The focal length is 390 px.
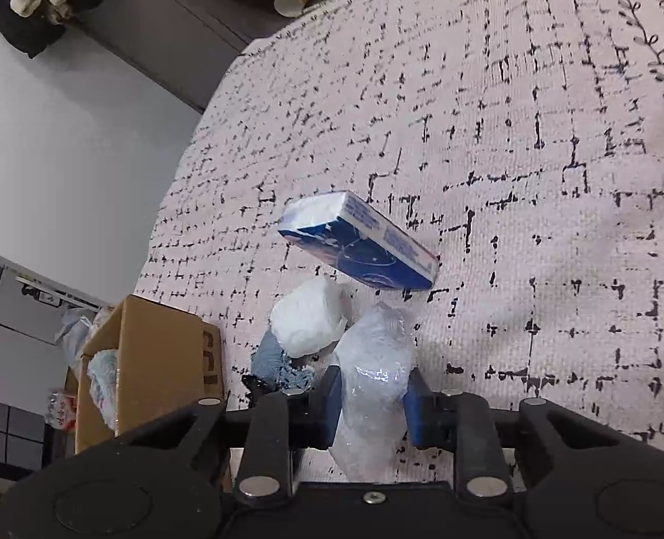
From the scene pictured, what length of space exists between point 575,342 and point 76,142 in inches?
62.39

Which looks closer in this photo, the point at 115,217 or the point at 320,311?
the point at 320,311

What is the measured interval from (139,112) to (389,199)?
1530 millimetres

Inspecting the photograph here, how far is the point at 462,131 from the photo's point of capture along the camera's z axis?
0.743 feet

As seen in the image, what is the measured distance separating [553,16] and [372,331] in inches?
10.32

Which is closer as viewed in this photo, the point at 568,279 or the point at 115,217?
the point at 568,279

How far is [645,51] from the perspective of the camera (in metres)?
0.15

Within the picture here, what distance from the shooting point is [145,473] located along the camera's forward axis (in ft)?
0.18

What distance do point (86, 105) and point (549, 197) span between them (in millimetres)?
1603

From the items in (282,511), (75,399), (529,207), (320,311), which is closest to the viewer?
(282,511)

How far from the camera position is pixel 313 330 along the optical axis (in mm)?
220

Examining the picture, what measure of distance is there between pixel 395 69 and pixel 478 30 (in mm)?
82

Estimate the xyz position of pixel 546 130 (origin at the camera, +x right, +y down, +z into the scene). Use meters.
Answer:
(0.118, -0.080, 0.184)

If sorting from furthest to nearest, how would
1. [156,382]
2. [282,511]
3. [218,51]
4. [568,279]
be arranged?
[218,51], [156,382], [568,279], [282,511]

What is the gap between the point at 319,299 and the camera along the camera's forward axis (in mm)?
225

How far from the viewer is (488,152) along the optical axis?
206mm

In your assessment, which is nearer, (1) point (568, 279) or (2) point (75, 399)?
(1) point (568, 279)

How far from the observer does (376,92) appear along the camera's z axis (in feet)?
1.02

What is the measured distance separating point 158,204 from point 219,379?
4.428 ft

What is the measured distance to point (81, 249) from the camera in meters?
1.22

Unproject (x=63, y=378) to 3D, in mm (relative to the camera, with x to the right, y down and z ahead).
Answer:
(-1792, 684, 2027)

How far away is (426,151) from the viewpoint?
24.1 cm

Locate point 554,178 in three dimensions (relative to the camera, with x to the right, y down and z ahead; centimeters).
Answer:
(11.0, -4.7, 16.8)
